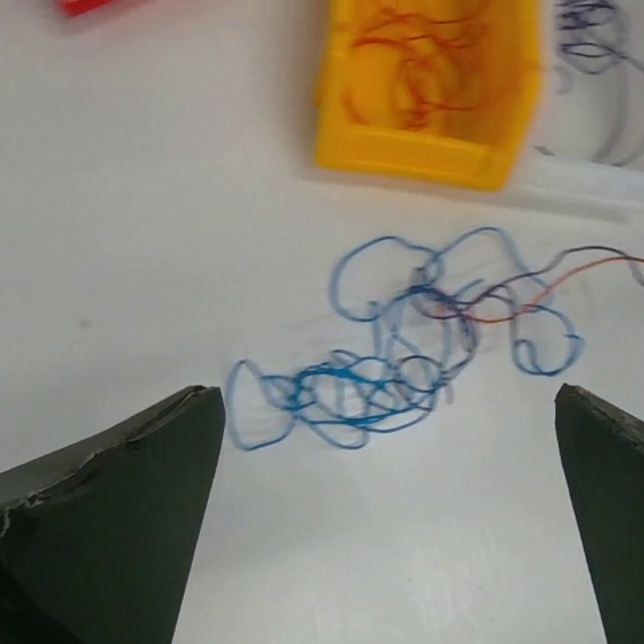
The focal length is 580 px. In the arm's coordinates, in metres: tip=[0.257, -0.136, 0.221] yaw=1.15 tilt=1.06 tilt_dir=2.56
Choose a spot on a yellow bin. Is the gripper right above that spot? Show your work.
Yellow bin: at (430, 77)
Going straight down, the gripper lands at: (296, 414)
Gap right in the picture ≈ 0.084 m
Gap up in the picture ≈ 0.230 m
Picture right, in the arm's axes = (cos(yaw), sin(yaw)) = (cos(1.15), sin(1.15)) = (0.408, 0.913)
Picture up, in the arm's axes = (-sin(yaw), cos(yaw)) = (-0.913, 0.408)
Move = gap right × picture right + gap up × picture up = 0.084 × (0.408, 0.913) + 0.230 × (-0.913, 0.408) = (-0.176, 0.171) m
New position = tip + move = (0.257, -0.136) + (-0.176, 0.171) = (0.081, 0.035) m
Distance to move = √((-0.176)² + 0.171²) = 0.245 m
Lined up (within 0.02 m)? 0.245 ≥ 0.02, so no
